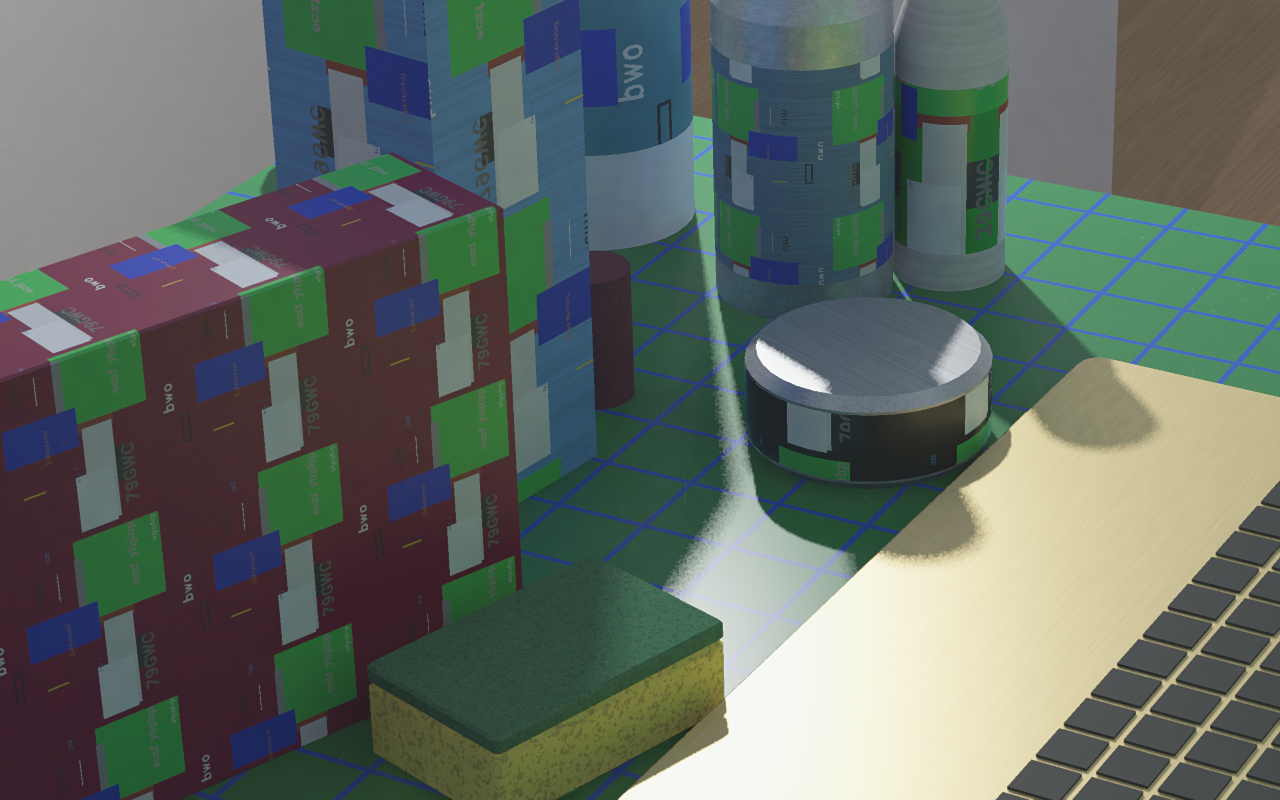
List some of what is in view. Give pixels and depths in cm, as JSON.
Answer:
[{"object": "sponge", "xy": [547, 686], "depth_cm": 101.7}]

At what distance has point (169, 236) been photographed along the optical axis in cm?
101.4

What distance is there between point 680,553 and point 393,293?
18.0 centimetres

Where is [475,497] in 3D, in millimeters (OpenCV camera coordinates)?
(-50, 29, 1060)

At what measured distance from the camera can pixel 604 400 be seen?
4.066 ft

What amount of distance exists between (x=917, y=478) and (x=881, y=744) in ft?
0.58

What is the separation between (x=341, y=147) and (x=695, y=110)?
2.43 metres

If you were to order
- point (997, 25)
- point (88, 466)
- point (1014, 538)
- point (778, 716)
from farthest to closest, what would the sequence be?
point (997, 25) → point (1014, 538) → point (778, 716) → point (88, 466)

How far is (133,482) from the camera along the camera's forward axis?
0.97m

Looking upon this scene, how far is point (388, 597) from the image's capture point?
1051 millimetres

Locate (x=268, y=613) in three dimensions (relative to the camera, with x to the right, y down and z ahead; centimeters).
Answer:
(-10.8, 6.2, 102.3)

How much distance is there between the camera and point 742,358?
1.27 m

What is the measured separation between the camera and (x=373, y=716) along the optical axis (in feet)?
3.40

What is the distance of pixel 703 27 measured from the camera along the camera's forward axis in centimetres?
374.6

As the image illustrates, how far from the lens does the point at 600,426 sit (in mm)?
1230

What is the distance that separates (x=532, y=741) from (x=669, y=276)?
36.6 cm

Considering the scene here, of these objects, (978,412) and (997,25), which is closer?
(978,412)

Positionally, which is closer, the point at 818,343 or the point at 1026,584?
the point at 1026,584
